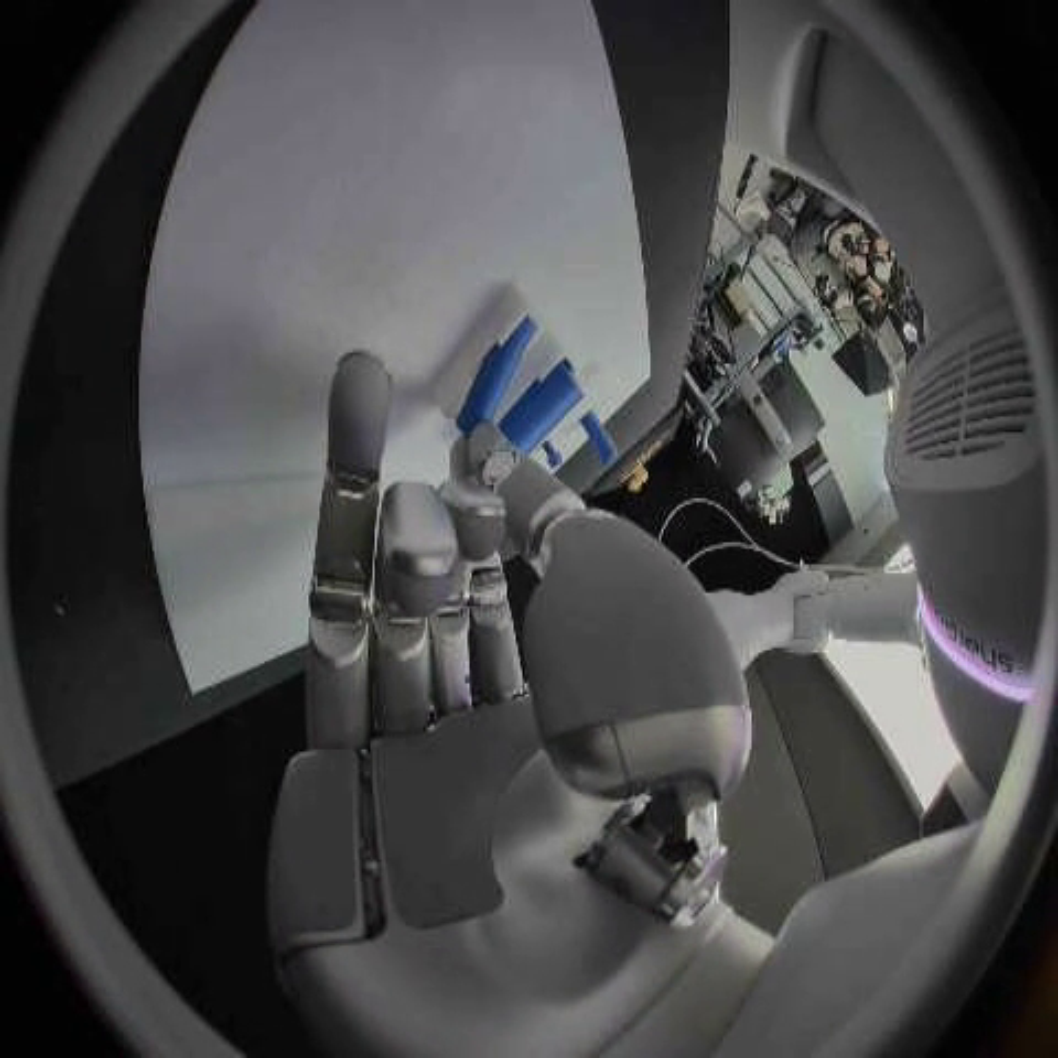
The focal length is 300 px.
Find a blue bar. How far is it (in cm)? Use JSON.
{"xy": [549, 397], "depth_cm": 14.7}
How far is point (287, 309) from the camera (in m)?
0.059
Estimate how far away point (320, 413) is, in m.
0.095
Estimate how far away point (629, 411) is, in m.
0.412
